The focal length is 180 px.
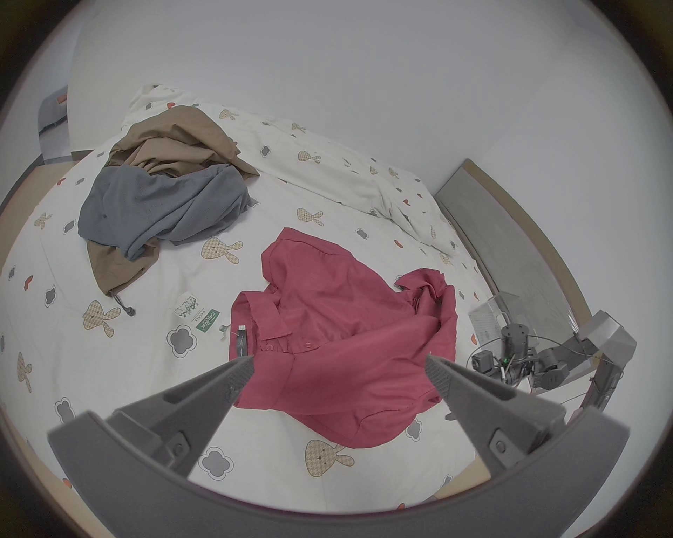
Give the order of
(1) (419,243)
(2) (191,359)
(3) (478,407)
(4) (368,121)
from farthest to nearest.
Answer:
1. (4) (368,121)
2. (1) (419,243)
3. (2) (191,359)
4. (3) (478,407)

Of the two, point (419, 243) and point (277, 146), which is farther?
point (419, 243)

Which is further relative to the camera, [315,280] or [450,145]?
[450,145]

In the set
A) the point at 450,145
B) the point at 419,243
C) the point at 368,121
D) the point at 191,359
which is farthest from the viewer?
the point at 450,145

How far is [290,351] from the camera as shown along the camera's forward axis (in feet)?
0.855

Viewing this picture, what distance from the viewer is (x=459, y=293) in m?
0.620

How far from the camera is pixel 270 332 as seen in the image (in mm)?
257

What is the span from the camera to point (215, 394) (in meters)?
0.054

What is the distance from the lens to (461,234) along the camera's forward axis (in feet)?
3.507

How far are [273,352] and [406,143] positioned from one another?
1.252 metres

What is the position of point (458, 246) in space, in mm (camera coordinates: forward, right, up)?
(910, 691, 131)

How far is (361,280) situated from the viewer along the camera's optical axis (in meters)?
0.355

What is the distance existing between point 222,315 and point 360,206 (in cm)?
55.2

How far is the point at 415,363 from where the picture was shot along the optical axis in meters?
0.286

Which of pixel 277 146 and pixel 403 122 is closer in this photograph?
pixel 277 146

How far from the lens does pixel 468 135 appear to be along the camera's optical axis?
889 mm

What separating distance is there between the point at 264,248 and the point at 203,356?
9.33 inches

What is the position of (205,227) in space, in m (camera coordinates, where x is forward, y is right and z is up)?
(0.298, -0.251, 0.082)

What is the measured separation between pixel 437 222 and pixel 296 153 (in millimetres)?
674

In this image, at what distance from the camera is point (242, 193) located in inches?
14.01

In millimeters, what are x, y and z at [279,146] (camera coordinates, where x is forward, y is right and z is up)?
(560, -205, 444)

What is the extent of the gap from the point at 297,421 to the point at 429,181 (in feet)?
5.004

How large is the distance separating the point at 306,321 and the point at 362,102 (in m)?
1.064
